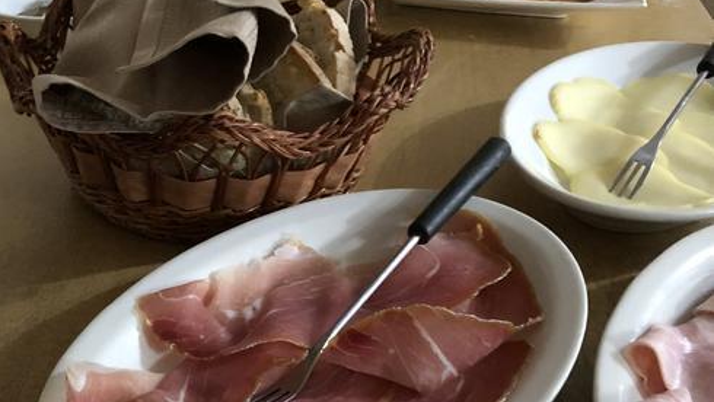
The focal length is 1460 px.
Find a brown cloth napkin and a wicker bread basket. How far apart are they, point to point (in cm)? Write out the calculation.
Brown cloth napkin: pixel (162, 38), depth: about 80.2 cm
Wicker bread basket: pixel (220, 143), depth: about 76.9 cm
Offset in the image plane: about 6.9 cm
Depth offset = 80.2 - 76.9 = 3.3 cm
Total distance = sqrt(offset in the image plane^2 + depth offset^2) = sqrt(6.9^2 + 3.3^2) = 7.6 cm
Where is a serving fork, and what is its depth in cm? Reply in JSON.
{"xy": [414, 238], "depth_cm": 78.3}
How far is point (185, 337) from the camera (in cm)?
74.4
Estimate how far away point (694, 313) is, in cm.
75.6
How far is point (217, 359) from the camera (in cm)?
73.0
